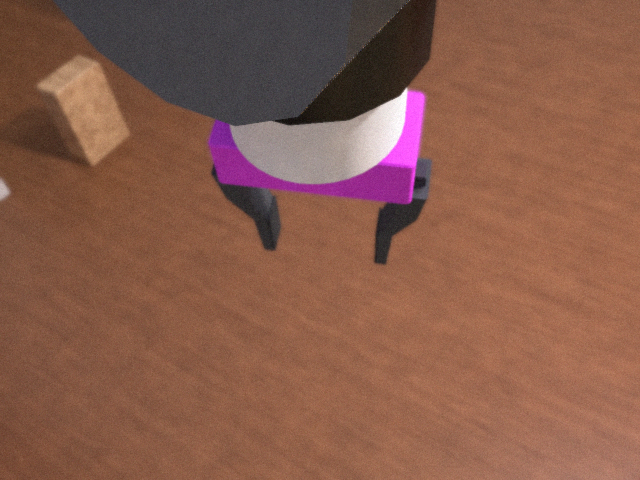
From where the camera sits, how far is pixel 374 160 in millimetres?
248

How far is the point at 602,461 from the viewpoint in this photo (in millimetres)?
1393

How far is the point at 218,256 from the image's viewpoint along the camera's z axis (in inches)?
74.86

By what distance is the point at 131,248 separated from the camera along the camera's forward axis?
1967mm

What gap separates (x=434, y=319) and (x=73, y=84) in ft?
4.13

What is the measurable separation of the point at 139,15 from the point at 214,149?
0.10 m

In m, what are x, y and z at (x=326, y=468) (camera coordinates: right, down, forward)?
(0.014, 0.481, 1.461)

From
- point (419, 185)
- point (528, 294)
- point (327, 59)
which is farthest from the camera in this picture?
point (528, 294)

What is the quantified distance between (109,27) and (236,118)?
0.133 feet

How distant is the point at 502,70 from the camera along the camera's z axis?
2277mm

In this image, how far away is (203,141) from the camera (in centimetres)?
224.2

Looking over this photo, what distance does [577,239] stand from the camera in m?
1.77

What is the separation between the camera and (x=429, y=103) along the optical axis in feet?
7.27

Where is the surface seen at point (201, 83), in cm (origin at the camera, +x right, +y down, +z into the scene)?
(-2.9, -3.8, 17.0)

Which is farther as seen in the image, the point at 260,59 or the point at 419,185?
the point at 419,185

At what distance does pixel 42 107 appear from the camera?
2496 mm

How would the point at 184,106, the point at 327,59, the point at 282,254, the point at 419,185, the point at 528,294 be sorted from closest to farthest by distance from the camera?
the point at 327,59 < the point at 184,106 < the point at 419,185 < the point at 528,294 < the point at 282,254

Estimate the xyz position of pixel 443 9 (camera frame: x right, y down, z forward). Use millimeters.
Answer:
(457, -852, 2566)

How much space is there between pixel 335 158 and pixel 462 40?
7.661 ft

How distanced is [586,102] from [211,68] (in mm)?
2158

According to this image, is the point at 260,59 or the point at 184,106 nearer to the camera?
the point at 260,59

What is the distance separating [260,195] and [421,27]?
0.14 m
